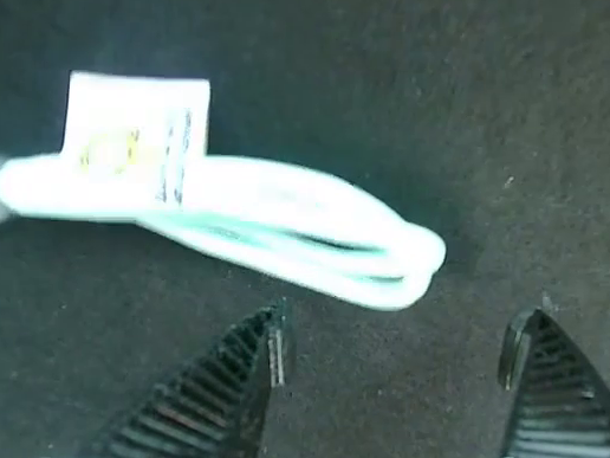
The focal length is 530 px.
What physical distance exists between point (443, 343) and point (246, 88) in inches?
4.40

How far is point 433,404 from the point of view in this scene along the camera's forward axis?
0.637 ft

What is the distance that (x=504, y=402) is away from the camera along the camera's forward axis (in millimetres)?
190

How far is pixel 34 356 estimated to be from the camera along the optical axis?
0.666 feet

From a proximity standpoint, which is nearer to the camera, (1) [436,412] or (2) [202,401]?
(2) [202,401]

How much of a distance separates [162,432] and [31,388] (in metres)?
0.14

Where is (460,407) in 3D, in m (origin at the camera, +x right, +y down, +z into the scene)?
(0.057, 0.066, 0.194)

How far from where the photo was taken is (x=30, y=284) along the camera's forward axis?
19.4 centimetres

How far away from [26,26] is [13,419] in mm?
146

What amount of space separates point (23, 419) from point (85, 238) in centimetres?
8.2

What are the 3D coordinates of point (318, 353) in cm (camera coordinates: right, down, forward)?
(0.5, 4.5, 19.1)

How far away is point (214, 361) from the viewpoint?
0.11 m

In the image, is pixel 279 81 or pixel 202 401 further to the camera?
pixel 279 81

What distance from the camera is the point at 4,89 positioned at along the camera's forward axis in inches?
7.25

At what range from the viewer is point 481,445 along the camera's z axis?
0.20 meters

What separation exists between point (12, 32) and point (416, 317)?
16.5 cm

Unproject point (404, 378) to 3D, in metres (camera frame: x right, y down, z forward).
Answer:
(0.036, 0.054, 0.192)

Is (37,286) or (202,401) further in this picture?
(37,286)

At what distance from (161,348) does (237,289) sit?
3.7 centimetres

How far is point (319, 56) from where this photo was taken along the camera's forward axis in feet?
0.58

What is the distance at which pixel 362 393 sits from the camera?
195 millimetres
